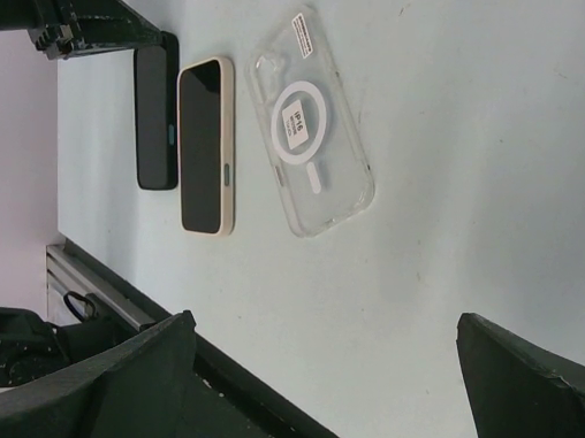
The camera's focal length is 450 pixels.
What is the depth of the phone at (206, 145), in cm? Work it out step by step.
Actual span ~ 14.6 cm
Endpoints: (206, 61), (206, 232)
Span in the image = 232 - 61 = 171 px
Distance from the camera = focal length * actual span / span in the image = 450 * 14.6 / 171 = 38.4 cm
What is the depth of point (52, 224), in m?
0.770
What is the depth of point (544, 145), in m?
0.212
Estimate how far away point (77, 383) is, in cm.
8.7
